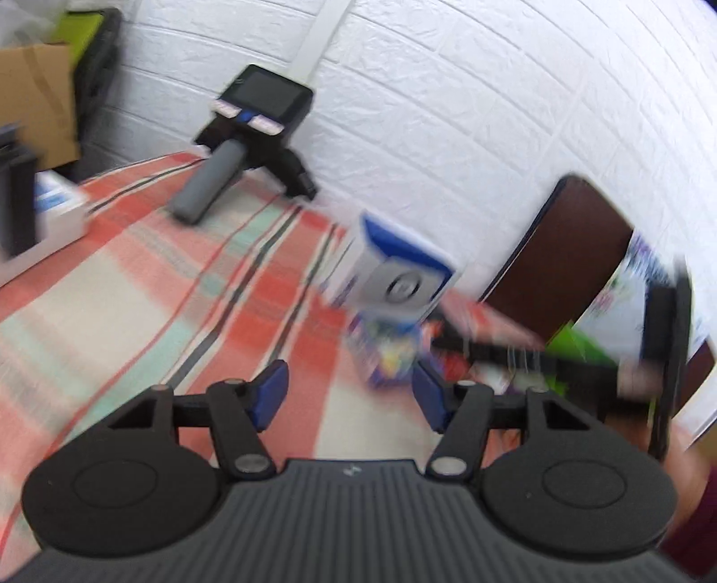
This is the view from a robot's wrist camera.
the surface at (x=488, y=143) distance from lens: 37.9 centimetres
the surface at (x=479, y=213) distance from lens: 42.6 centimetres
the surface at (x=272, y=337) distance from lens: 21.7 centimetres
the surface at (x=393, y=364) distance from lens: 22.1 centimetres
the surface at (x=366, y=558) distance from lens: 3.8 centimetres
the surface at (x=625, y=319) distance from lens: 44.7 centimetres
